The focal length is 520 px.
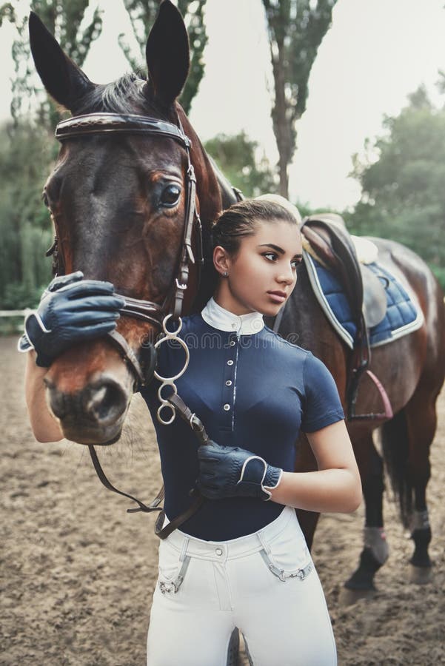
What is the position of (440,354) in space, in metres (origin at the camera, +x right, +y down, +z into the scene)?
(1.35, 0.14, 3.23)

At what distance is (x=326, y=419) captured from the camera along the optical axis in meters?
1.21

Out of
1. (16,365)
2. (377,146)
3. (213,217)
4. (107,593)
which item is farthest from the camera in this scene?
(377,146)

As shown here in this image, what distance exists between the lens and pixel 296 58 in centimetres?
944

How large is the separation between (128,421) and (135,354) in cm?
30

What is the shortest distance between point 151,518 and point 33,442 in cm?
235

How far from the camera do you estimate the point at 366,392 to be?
2.32 meters

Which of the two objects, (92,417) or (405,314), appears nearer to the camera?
(92,417)

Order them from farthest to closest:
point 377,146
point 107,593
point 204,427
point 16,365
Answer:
point 377,146
point 16,365
point 107,593
point 204,427

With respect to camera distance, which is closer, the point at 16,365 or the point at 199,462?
the point at 199,462

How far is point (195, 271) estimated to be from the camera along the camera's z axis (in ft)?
4.82

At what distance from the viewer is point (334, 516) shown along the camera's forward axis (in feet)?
12.8

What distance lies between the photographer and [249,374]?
1.21 metres

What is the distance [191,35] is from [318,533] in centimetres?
615

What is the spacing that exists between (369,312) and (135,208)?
148cm

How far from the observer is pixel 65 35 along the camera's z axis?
688 cm

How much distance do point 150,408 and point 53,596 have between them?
213 cm

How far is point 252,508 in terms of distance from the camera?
3.94 ft

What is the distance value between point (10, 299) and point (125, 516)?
42.3 ft

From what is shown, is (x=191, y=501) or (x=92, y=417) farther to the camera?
(x=191, y=501)

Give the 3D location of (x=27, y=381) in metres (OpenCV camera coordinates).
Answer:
(-0.45, 0.11, 1.22)

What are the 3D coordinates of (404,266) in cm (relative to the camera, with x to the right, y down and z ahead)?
(115, -42, 329)

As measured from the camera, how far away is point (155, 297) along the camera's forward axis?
1.24 meters
